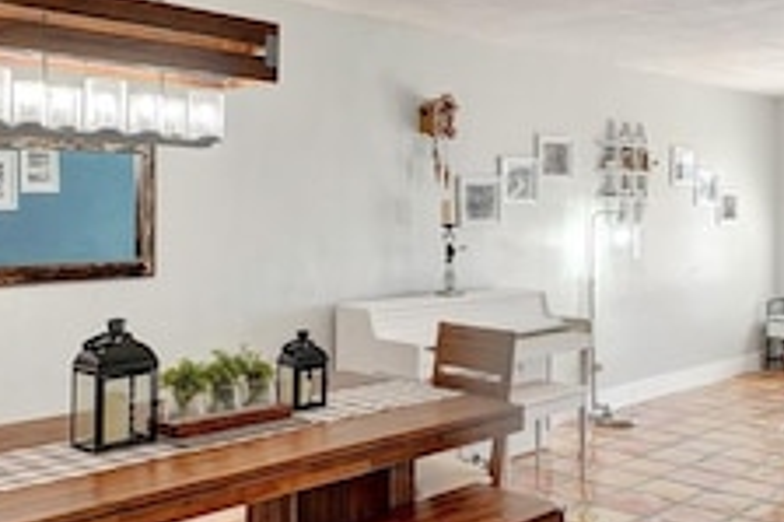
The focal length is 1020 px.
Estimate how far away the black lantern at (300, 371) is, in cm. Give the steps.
Edges: (302, 329), (302, 412)
True size ≈ 26.3 cm
Size in pixels = 412 - 329 = 83 px
Depth = focal length × true size / size in pixels = 1020 × 26.3 / 83 = 323.2 cm
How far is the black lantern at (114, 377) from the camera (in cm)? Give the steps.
Edges: (113, 318), (113, 449)
True size ≈ 34.8 cm
Size in pixels = 449 - 318 = 131 px
Depth = focal length × true size / size in pixels = 1020 × 34.8 / 131 = 271.0 cm
